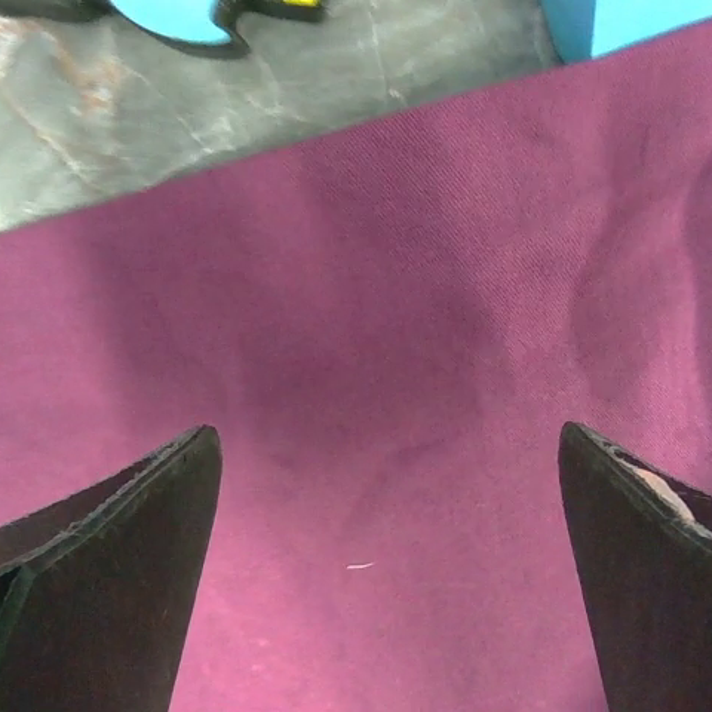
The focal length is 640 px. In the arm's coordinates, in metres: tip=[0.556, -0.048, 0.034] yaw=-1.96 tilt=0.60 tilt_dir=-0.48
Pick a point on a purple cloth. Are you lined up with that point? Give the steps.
Purple cloth: pixel (512, 263)
Going straight down, the gripper lands at: (382, 411)
Offset right in the picture: about 0.032 m
Offset up in the picture: about 0.038 m
Picture right, in the arm's axes = (cos(yaw), sin(yaw)) = (cos(-1.96), sin(-1.96)) = (-0.379, -0.925)
Picture up, in the arm's axes = (-sin(yaw), cos(yaw)) = (0.925, -0.379)
Move = offset right * picture right + offset up * picture up = 0.032 * (-0.379, -0.925) + 0.038 * (0.925, -0.379) = (0.023, -0.044) m
New position = tip + move = (0.556, -0.048) + (0.023, -0.044) = (0.579, -0.092) m
Length of the move = sqrt(0.023^2 + (-0.044)^2) = 0.050 m
Lined up (within 0.02 m)? 0.050 >= 0.02, so no
